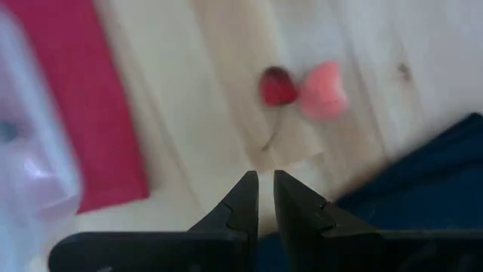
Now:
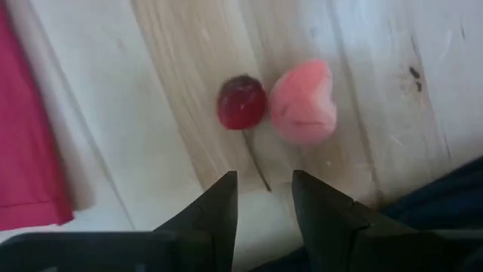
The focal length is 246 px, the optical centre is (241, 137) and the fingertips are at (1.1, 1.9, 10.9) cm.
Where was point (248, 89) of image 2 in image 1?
[283, 77]
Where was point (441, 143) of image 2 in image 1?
[426, 116]
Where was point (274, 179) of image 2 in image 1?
[307, 151]
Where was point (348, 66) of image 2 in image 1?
[356, 64]
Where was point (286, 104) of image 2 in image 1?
[312, 91]
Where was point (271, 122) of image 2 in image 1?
[302, 103]
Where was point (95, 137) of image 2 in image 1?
[168, 129]
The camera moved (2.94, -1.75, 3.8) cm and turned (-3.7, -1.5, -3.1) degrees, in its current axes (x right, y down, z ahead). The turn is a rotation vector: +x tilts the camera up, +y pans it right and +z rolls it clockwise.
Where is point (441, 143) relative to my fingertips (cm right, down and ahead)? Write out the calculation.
Match in image 1: (426, 116)
Lens distortion: small
With the camera's turn undone = (426, 116) rotated by (3.7, 1.5, 3.1) degrees = (439, 110)
Parallax in y = 110 - 143 = -33 px
Pixels from centre = 110 - 137 = -27 px
Depth = (focal length × move down - pixels from centre × move ahead) / parallax = (246 × (-1.75) - (-27) × 3.8) / (-33) = (-430.5 - (-102.6)) / (-33) = -327.9 / (-33) = 9.9 cm
Right of the camera = (x - centre x) × depth / focal length = (441 - 241) × 9.9 / 246 = 8.0 cm
Down from the camera = (y - centre y) × depth / focal length = (143 - 137) × 9.9 / 246 = 0.2 cm
Offset = (right, down, depth) - fingertips = (8.0, 0.2, 9.9) - (1.1, 1.9, 10.9) = (6.9, -1.7, -1.0) cm
Would closing now pinch that exact spot? no
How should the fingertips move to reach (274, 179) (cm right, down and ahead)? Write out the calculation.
Match in image 1: (307, 151)
Lens distortion: small
With the camera's turn undone = (307, 151) rotated by (3.7, 1.5, 3.1) degrees = (313, 139)
Parallax in y = 139 - 179 = -40 px
Pixels from centre = 139 - 137 = 2 px
Depth = (focal length × move down - pixels from centre × move ahead) / parallax = (246 × (-1.75) - 2 × 3.8) / (-40) = (-430.5 - 7.6) / (-40) = -438.1 / (-40) = 11.0 cm
Right of the camera = (x - centre x) × depth / focal length = (274 - 241) × 11.0 / 246 = 1.5 cm
Down from the camera = (y - centre y) × depth / focal length = (179 - 137) × 11.0 / 246 = 1.9 cm
Offset = (right, down, depth) - fingertips = (1.5, 1.9, 11.0) - (1.1, 1.9, 10.9) = (0.4, 0.0, 0.1) cm
Would closing now pinch that exact spot? yes
